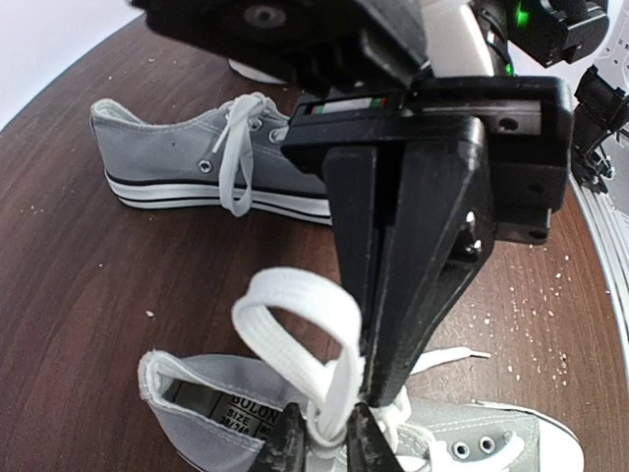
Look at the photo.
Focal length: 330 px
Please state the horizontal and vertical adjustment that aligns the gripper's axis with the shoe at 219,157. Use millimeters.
left 66, then up 57

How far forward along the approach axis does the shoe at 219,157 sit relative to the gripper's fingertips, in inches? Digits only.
5.2

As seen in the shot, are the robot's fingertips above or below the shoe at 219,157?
below

